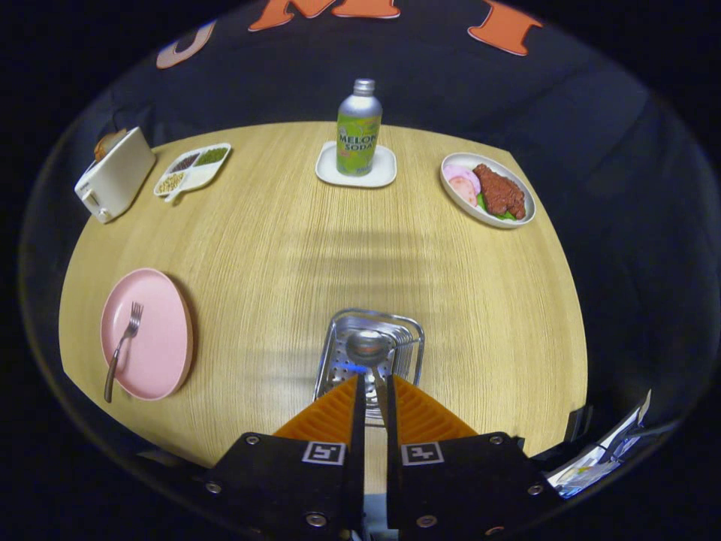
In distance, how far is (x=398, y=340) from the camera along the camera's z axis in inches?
10.34

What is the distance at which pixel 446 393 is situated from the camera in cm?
23.8

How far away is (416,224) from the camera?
35.0 cm

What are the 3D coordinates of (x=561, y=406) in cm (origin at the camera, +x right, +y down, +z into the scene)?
(29.9, 23.4, 21.7)

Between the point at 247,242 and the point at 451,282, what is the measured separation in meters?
0.28

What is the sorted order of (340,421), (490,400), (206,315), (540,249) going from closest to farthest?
(340,421), (490,400), (206,315), (540,249)

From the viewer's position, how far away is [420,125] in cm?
54.7

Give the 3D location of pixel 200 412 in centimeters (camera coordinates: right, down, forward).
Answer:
(-20.6, 19.7, 20.5)

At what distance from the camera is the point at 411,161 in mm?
419

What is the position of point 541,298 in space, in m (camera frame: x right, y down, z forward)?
(0.279, 0.047, 0.304)

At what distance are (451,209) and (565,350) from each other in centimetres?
32.4

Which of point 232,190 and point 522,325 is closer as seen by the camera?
point 522,325

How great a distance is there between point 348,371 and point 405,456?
0.19m

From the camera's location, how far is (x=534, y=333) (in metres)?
0.28

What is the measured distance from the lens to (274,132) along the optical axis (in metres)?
0.45

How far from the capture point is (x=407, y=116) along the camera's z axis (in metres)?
0.53

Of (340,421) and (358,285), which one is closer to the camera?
(340,421)

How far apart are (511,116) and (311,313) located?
72.1cm

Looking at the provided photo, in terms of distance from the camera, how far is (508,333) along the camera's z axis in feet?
0.90

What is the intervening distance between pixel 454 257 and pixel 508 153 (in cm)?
44.6

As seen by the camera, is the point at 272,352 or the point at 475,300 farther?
the point at 475,300

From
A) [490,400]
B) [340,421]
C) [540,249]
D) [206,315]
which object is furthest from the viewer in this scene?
[540,249]

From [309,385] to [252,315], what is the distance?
0.12 metres
